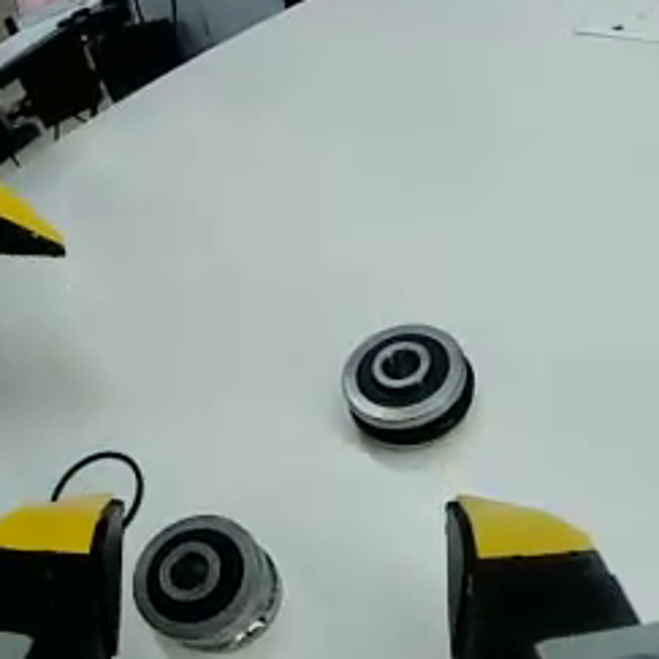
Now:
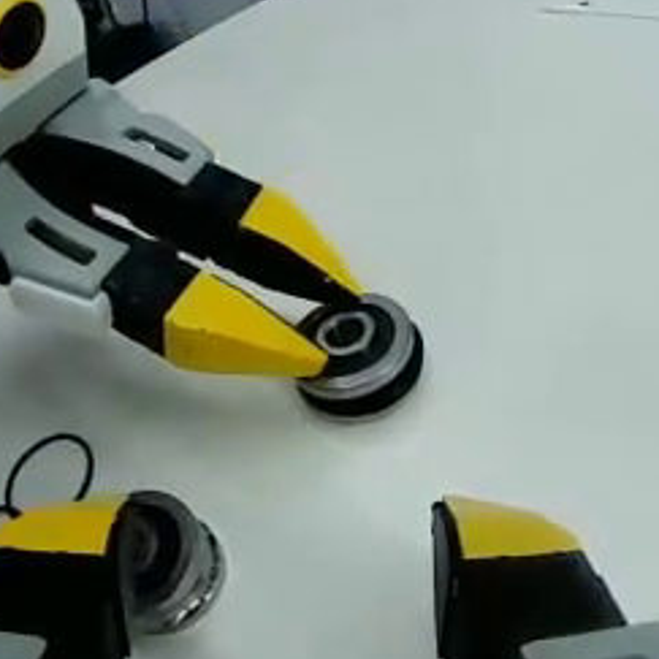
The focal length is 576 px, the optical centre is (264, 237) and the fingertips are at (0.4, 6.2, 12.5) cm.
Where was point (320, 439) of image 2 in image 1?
[371, 466]
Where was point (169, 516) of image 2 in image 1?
[231, 542]
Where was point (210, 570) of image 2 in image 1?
[269, 595]
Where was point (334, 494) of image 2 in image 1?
[385, 520]
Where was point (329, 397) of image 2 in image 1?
[383, 426]
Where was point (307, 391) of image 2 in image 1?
[362, 420]
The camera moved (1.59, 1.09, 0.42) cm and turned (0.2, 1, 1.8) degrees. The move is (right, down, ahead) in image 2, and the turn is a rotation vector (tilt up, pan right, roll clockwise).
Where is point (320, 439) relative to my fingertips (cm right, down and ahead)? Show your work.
Match in image 1: (371, 466)
Lens distortion: too large to triangulate
Depth by eye ≈ 17.2 cm
Right of the camera ≈ 1.8 cm
Down from the camera ≈ 6.3 cm
From the fingertips = (right, down, depth) − fingertips = (1.8, 6.3, 17.2) − (0.4, 6.2, 12.5) = (1.4, 0.1, 4.7) cm
If I closed now, would that point be between the fingertips? no
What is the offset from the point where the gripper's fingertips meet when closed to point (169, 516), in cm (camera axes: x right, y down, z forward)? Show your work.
Match in image 1: (231, 542)
Lens distortion: too large to triangulate
Depth by eye ≈ 14.4 cm
Right of the camera ≈ -2.6 cm
Down from the camera ≈ 7.7 cm
From the fingertips = (right, down, depth) − fingertips = (-2.6, 7.7, 14.4) − (0.4, 6.2, 12.5) = (-3.0, 1.5, 1.9) cm
If I closed now, would that point be between the fingertips? no
